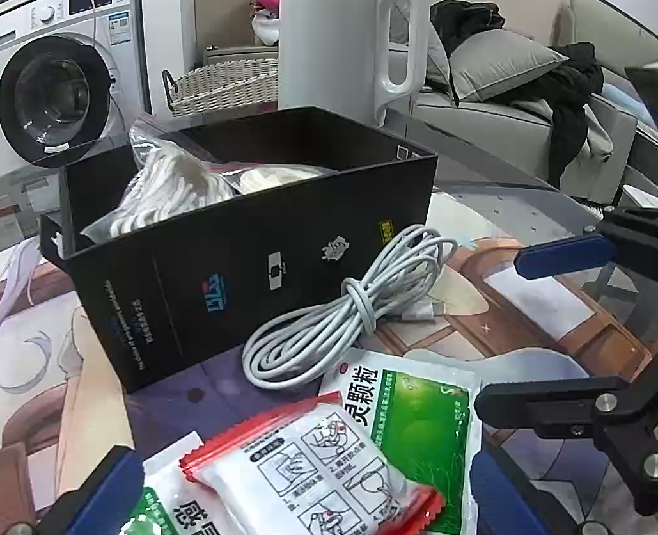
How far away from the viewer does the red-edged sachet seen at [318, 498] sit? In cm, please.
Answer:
Around 9.7 cm.
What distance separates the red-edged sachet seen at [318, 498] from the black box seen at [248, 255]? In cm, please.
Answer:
Around 9.6 cm.
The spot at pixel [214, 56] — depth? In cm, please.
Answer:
Around 128.6 cm.
